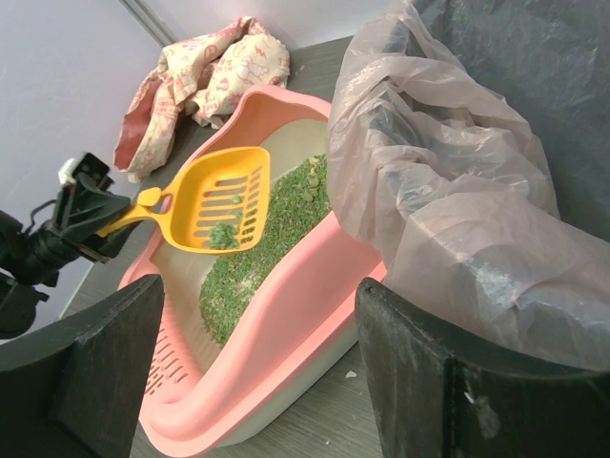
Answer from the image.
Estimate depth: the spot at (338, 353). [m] About 0.383 meters from the camera.
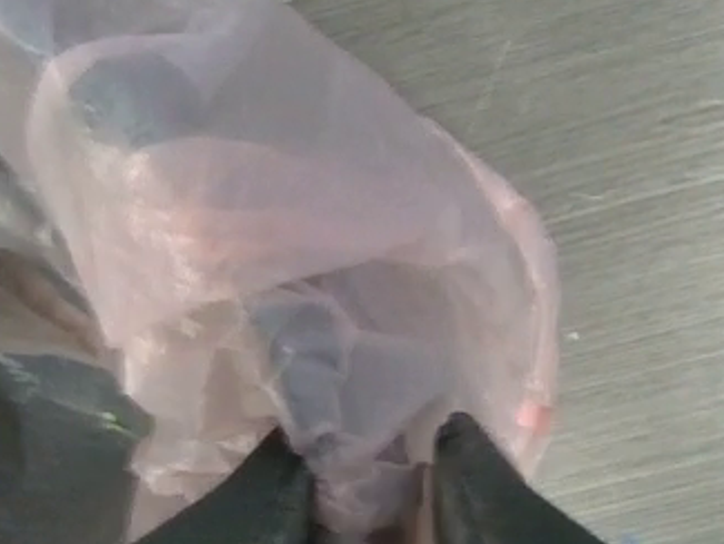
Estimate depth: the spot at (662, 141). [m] About 0.358 meters from the camera.
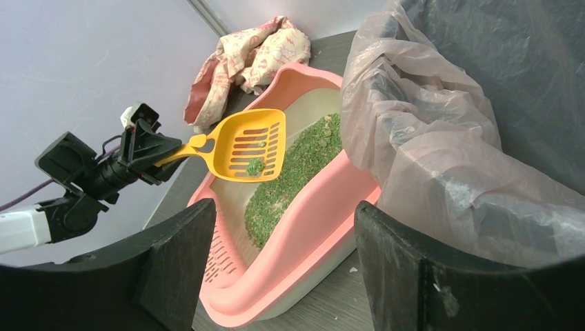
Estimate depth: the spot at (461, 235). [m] About 0.111 meters from the camera.
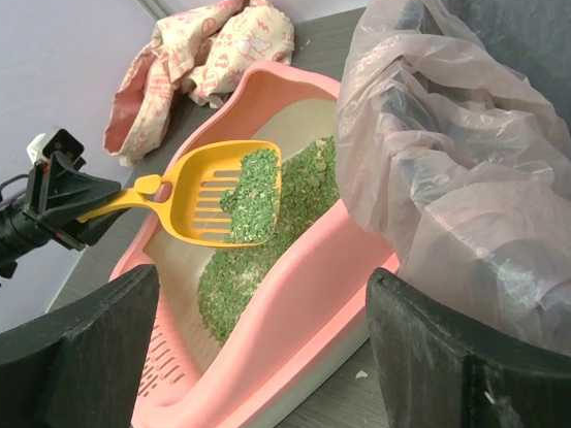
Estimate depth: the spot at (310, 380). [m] About 0.368 meters from the camera.
